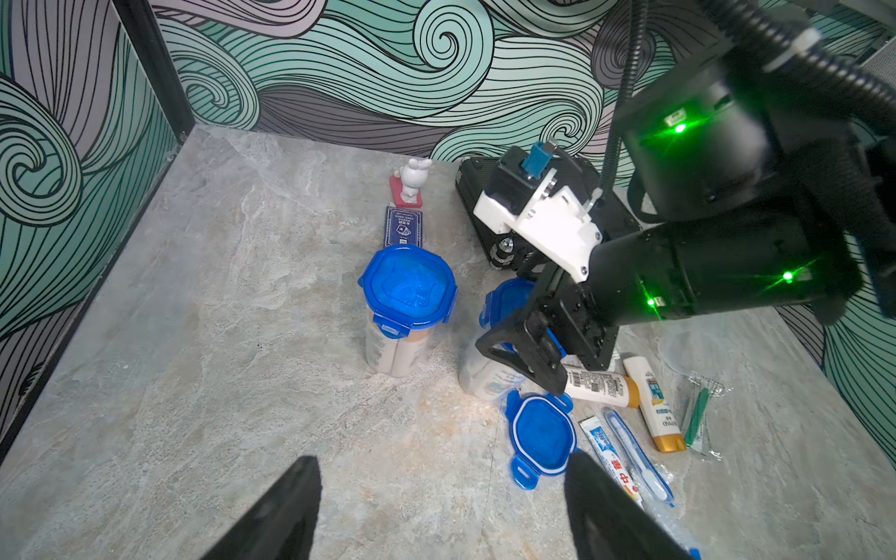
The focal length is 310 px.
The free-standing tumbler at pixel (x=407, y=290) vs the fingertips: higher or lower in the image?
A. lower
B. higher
B
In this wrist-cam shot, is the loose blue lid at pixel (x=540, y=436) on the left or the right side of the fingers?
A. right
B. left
A
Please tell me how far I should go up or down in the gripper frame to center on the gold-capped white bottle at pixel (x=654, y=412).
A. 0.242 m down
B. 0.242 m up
A
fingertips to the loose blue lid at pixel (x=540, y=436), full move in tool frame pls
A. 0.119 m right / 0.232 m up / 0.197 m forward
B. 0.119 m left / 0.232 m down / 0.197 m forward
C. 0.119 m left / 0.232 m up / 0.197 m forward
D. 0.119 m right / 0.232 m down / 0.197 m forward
D
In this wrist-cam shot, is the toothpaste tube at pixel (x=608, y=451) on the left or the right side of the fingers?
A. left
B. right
B
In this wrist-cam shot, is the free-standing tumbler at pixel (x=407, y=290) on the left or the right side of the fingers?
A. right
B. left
B
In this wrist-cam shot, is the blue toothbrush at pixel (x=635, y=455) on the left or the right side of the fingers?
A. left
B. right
B
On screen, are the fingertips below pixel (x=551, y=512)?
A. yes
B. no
B
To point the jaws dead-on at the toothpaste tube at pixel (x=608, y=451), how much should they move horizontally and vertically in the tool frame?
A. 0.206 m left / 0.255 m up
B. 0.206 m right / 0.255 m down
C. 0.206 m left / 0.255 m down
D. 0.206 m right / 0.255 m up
B
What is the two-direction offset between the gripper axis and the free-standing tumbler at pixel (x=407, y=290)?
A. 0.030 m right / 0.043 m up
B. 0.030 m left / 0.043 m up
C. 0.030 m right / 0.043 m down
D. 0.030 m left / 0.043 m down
D
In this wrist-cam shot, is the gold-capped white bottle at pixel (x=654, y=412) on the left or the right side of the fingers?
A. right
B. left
A
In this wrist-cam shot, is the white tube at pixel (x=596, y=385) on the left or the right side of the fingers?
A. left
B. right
B
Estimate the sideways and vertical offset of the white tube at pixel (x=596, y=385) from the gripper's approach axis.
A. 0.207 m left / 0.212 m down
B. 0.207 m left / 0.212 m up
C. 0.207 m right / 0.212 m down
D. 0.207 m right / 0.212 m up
C
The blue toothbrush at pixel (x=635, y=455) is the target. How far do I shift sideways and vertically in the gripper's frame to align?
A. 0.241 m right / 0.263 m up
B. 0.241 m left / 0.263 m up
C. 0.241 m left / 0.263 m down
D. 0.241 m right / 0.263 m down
D
